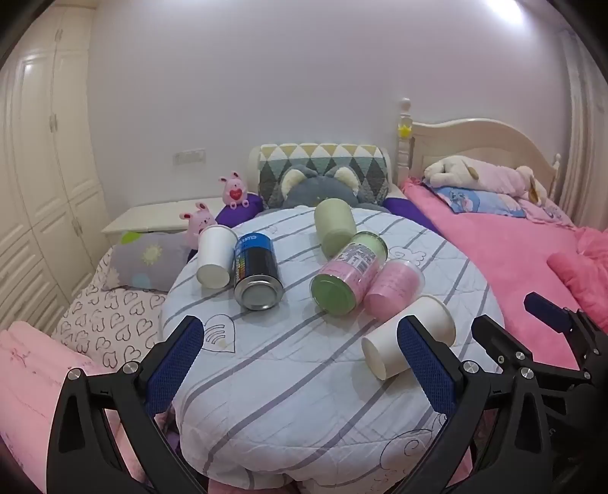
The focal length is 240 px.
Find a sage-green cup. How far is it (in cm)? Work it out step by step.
Pixel: (334, 222)
Endpoints: (316, 232), (354, 221)
Apparent size = sqrt((354 - 316)^2 + (232 - 221)^2) = 40 px
True size: about 7.1 cm
Distance from the camera = focal length * true size / apparent size = 240 * 7.1 / 40 = 42.6 cm
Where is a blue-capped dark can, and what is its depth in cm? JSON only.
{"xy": [258, 287], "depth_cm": 28.4}
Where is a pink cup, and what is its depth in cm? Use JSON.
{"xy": [398, 285], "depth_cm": 26.4}
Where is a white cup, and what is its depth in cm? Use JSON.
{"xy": [216, 241], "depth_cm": 35.2}
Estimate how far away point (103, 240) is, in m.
1.401
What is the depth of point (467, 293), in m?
0.303
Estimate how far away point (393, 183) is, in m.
1.279
